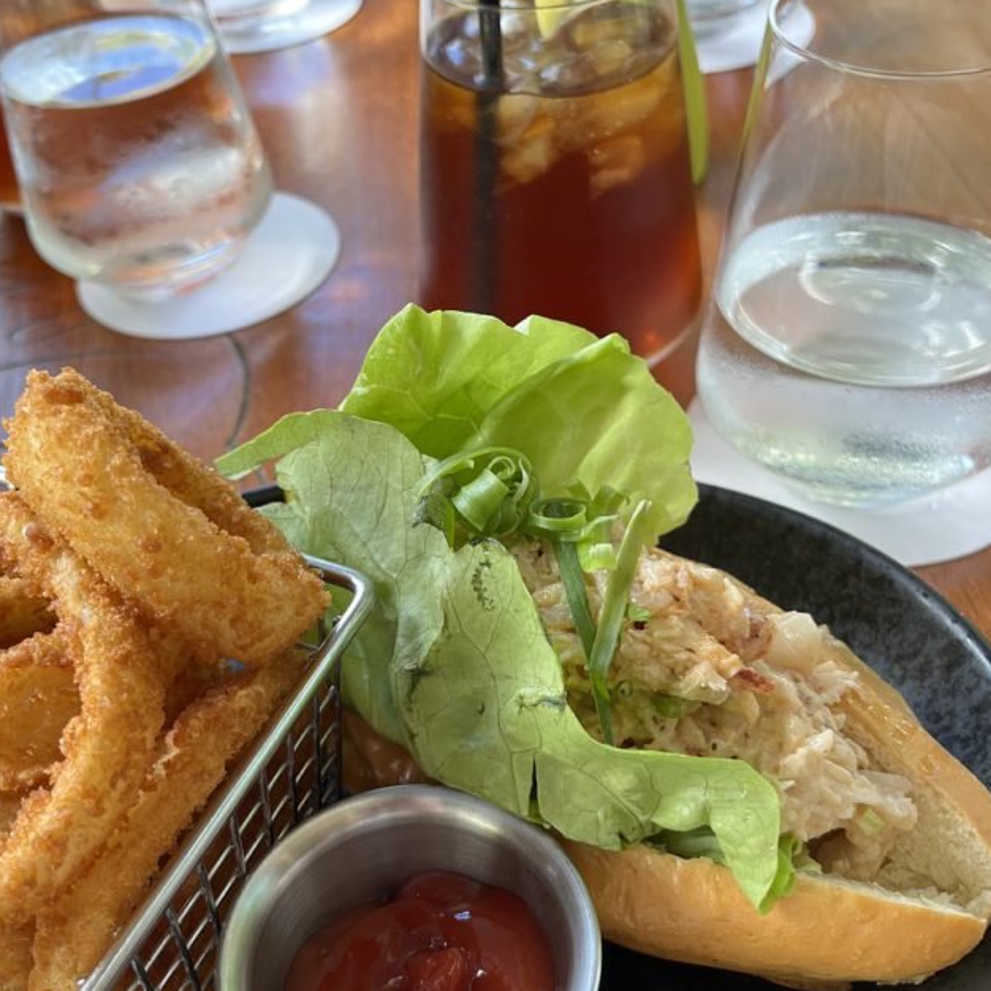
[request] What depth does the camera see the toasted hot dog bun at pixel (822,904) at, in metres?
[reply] 0.356 metres
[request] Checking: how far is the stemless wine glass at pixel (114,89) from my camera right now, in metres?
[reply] 0.501 metres
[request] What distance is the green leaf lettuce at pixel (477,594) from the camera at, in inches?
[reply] 14.8 inches
